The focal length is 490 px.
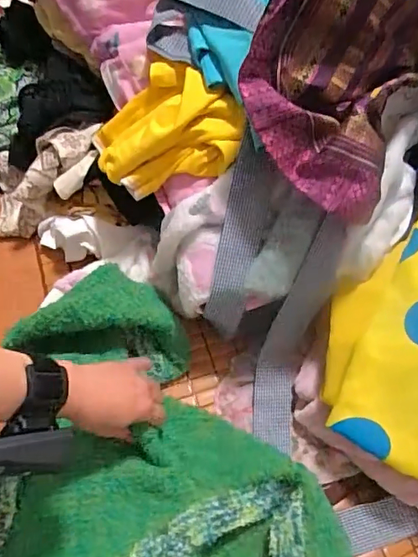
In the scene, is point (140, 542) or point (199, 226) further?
point (199, 226)

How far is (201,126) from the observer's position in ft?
1.804

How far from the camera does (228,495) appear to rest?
502mm

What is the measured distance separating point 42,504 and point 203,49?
0.507 m

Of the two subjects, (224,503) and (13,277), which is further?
(13,277)

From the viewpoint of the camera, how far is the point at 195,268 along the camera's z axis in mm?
541

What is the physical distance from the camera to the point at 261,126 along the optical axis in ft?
1.571

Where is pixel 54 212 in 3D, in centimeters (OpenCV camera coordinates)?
(-20.8, -9.0, 68.9)

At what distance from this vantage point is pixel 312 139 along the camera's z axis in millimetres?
486

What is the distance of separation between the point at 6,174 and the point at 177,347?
37.9cm

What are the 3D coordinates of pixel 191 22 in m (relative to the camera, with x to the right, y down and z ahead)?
(-0.019, -0.299, 0.574)

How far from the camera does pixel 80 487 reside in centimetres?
49.9

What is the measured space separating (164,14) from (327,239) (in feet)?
1.138

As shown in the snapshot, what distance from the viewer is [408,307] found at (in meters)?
0.492

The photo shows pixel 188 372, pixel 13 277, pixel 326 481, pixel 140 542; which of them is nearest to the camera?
pixel 140 542

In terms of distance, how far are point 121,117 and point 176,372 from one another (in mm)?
325

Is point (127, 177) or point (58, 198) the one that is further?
point (58, 198)

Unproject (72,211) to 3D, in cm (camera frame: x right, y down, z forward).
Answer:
(-18.2, -9.0, 67.7)

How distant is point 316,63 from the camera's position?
1.643ft

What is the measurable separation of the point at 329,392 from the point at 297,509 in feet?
0.399

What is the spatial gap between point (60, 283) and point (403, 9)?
0.507 meters

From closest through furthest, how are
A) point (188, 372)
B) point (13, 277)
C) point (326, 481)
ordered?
point (326, 481) → point (188, 372) → point (13, 277)

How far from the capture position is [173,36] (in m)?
0.589
